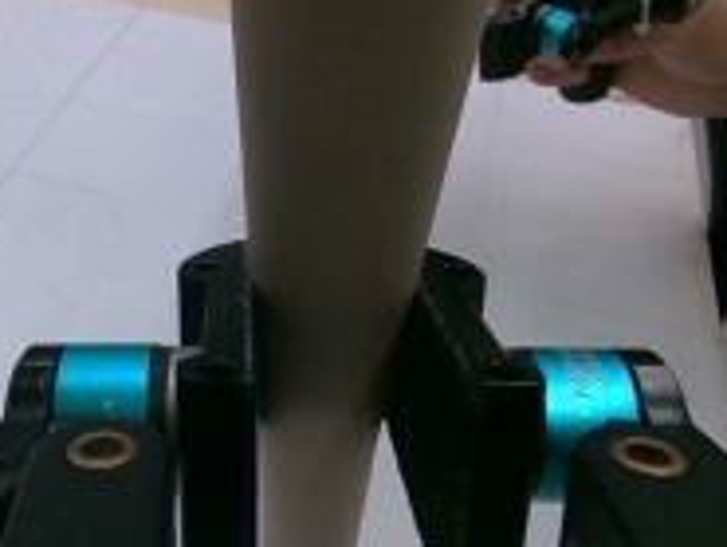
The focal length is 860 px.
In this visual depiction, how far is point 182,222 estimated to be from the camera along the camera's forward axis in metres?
0.438

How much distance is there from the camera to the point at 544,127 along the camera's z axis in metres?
0.548

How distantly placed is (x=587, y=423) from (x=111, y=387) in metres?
0.044

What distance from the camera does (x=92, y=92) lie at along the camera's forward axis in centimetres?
50.9

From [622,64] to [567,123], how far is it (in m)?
0.153

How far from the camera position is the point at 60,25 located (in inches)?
21.94

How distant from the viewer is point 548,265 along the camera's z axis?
45.8 centimetres

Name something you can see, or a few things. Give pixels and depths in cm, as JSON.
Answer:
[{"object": "handle", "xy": [332, 198], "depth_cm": 7.8}]

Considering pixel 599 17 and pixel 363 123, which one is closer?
pixel 363 123

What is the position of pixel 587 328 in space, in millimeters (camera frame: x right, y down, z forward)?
(106, 26, 430)

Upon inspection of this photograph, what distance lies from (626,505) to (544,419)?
0.013 metres

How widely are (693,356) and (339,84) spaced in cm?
39.4

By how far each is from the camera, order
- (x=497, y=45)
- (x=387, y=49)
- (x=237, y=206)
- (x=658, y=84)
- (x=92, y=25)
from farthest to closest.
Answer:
1. (x=92, y=25)
2. (x=237, y=206)
3. (x=658, y=84)
4. (x=497, y=45)
5. (x=387, y=49)

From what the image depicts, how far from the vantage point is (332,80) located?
0.068 meters

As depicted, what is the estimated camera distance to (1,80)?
505 mm

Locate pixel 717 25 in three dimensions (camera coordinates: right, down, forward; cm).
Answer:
(14.2, -10.1, 37.0)

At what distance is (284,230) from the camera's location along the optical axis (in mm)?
83

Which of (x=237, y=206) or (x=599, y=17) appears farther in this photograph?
(x=237, y=206)
